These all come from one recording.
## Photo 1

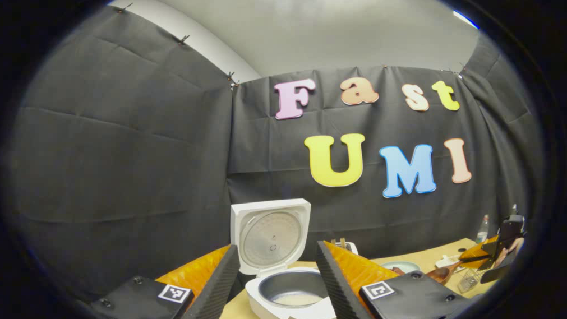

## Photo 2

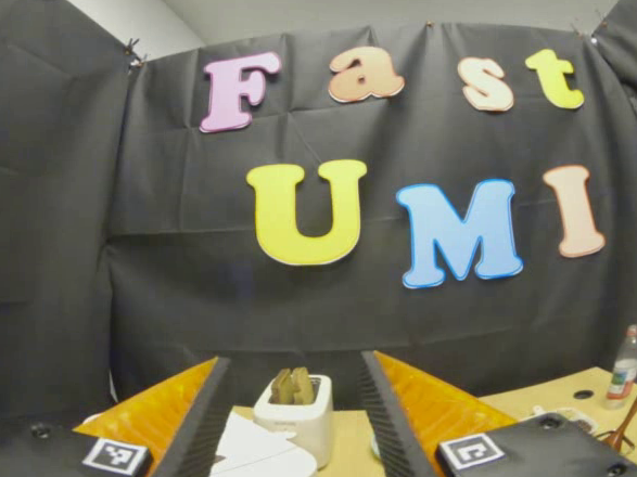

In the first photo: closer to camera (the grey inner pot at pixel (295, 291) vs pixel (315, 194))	The grey inner pot at pixel (295, 291)
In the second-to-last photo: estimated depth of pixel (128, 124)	52.3 cm
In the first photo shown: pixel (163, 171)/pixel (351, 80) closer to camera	Pixel (163, 171)
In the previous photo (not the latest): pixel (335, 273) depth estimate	8.6 cm
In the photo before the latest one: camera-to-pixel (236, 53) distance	237.0 cm
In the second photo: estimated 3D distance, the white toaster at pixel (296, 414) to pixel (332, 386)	34.9 cm
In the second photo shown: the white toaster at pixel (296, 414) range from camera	55.3 cm
